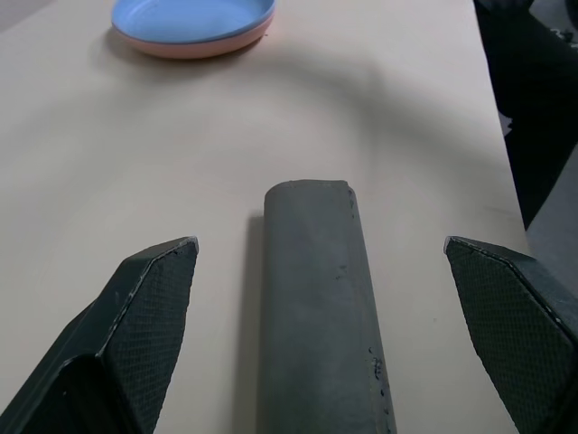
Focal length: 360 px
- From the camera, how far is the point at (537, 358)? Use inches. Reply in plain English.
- The point at (537, 358) sits 2.5 inches from the camera.
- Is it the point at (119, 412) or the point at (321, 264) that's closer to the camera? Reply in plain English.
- From the camera's viewpoint, the closer of the point at (119, 412) and the point at (321, 264) is the point at (119, 412).
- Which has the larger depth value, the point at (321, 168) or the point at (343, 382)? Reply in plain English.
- Of the point at (321, 168) and the point at (343, 382), the one sitting further away is the point at (321, 168).
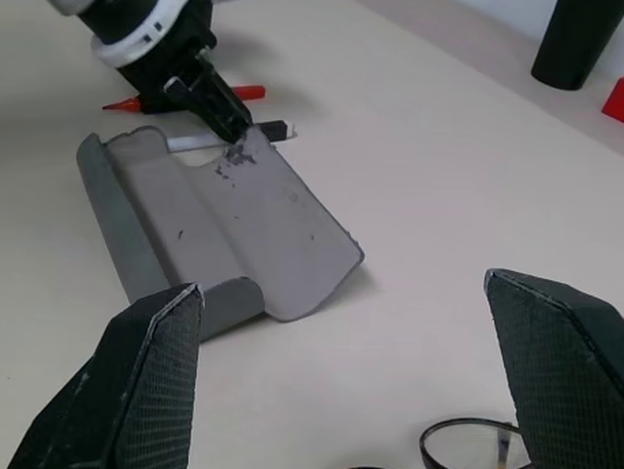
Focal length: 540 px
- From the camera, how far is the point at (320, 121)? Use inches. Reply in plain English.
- The point at (320, 121) sits 18.3 inches from the camera.
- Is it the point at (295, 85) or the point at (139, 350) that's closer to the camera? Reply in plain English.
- From the camera's viewpoint, the closer of the point at (295, 85) and the point at (139, 350) is the point at (139, 350).
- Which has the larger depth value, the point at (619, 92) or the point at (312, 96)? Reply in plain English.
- Of the point at (619, 92) and the point at (312, 96), the one sitting further away is the point at (619, 92).
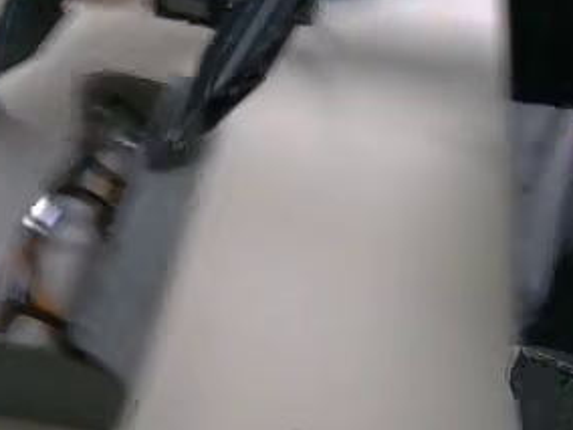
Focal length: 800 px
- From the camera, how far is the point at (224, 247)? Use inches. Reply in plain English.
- The point at (224, 247) sits 11.1 inches from the camera.
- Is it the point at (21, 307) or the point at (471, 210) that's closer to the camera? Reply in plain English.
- From the camera's viewpoint, the closer of the point at (21, 307) and the point at (471, 210) is the point at (21, 307).
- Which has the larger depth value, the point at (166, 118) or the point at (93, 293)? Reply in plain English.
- Of the point at (166, 118) and the point at (93, 293), the one sitting further away is the point at (166, 118).
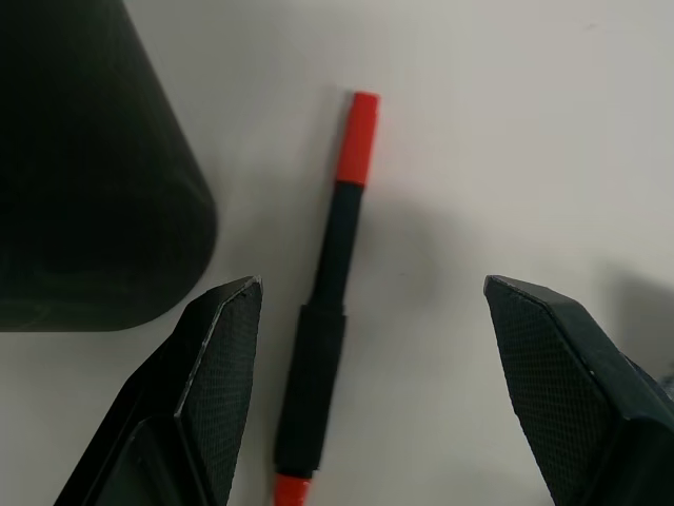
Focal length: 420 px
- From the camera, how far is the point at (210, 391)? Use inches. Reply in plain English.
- The point at (210, 391) sits 2.7 inches from the camera.
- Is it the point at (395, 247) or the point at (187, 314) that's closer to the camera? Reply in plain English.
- From the camera's viewpoint, the closer of the point at (395, 247) and the point at (187, 314) is the point at (187, 314).
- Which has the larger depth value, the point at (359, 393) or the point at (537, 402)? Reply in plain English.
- Of the point at (359, 393) and the point at (537, 402), the one sitting further away is the point at (359, 393).
